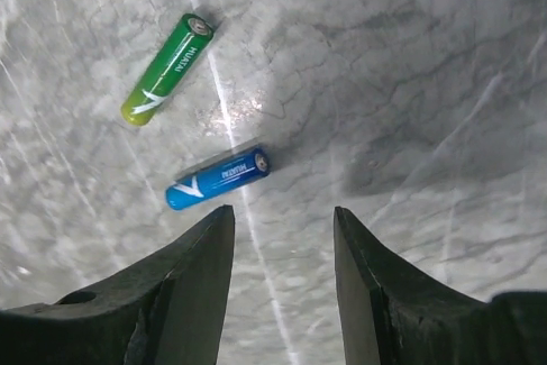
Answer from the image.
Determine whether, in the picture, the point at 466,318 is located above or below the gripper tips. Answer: In the picture, the point at 466,318 is below the gripper tips.
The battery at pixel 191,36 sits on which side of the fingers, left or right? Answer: Hmm, left.
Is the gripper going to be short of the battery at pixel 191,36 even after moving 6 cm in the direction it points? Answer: no
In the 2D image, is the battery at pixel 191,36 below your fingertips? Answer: No.
